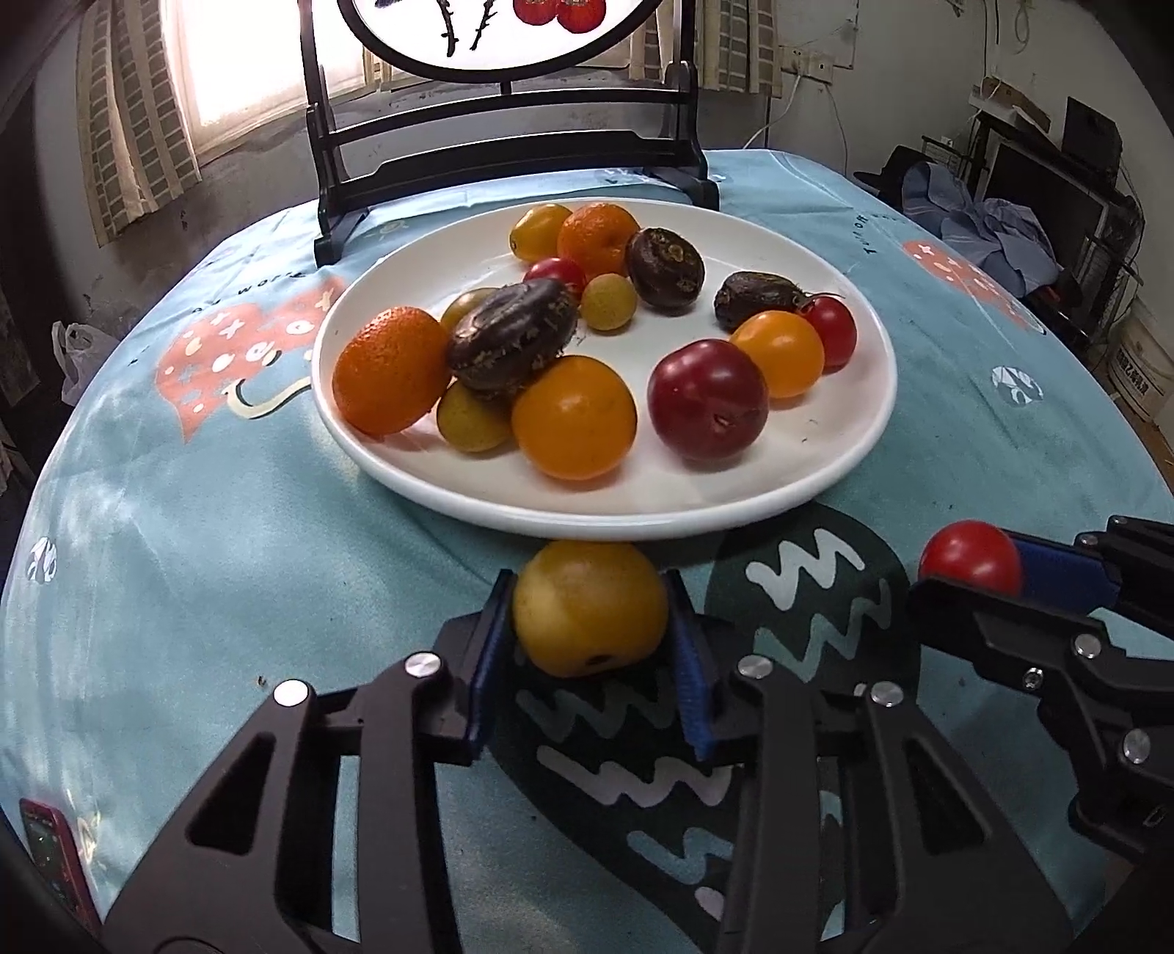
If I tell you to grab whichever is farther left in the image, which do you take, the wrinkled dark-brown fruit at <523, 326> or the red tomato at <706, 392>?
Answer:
the wrinkled dark-brown fruit
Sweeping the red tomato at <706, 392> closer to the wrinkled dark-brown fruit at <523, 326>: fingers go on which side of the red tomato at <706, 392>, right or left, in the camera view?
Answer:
right
